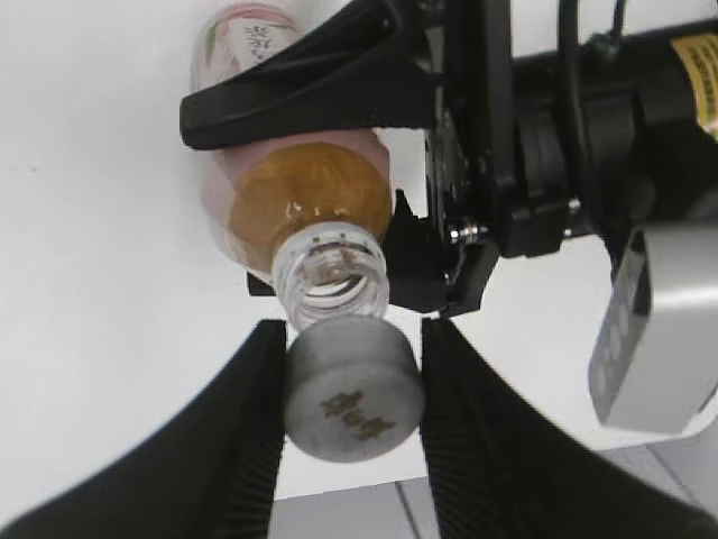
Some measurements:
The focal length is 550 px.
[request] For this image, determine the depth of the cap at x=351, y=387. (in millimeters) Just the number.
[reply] 103
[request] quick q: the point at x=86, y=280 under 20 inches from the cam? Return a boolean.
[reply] true
